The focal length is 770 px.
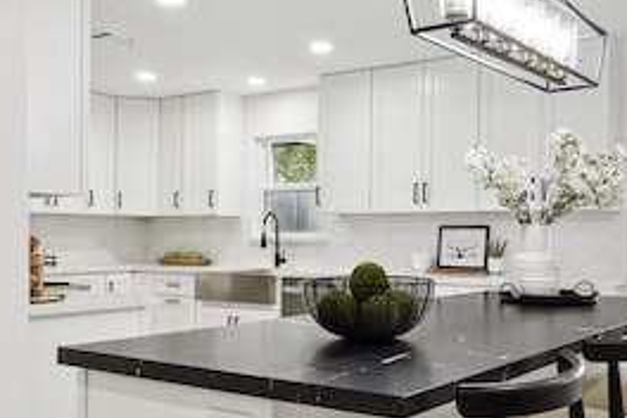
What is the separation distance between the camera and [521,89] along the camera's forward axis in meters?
4.86

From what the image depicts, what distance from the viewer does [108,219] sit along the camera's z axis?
716cm

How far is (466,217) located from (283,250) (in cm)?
176

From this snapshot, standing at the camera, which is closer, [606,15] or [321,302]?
[321,302]

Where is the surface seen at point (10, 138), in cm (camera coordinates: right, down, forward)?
(-111, -25, 301)

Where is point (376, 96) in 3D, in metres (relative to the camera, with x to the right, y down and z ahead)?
(0.47, -0.80, 5.56)

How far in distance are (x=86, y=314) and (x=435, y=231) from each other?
2955 mm

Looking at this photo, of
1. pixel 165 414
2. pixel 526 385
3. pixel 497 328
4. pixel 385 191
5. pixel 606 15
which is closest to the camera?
pixel 526 385

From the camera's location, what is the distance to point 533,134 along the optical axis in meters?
4.78

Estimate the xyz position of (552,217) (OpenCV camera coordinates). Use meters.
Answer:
(0.95, 0.03, 2.96)

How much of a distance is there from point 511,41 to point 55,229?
5191 mm

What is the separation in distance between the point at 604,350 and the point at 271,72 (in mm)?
4423

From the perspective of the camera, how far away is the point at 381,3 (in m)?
4.13

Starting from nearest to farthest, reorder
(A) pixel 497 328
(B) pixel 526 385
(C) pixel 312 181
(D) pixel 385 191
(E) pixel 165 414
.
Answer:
(B) pixel 526 385, (E) pixel 165 414, (A) pixel 497 328, (D) pixel 385 191, (C) pixel 312 181

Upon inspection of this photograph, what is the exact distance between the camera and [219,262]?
6815 mm

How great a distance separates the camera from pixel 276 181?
21.9 feet

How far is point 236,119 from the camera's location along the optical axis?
670 centimetres

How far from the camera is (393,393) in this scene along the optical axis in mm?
1267

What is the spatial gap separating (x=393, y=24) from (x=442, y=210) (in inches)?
52.5

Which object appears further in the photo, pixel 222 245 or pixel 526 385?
pixel 222 245

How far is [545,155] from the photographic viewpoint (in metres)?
4.71

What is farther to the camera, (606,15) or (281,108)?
(281,108)

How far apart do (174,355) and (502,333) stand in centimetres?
91
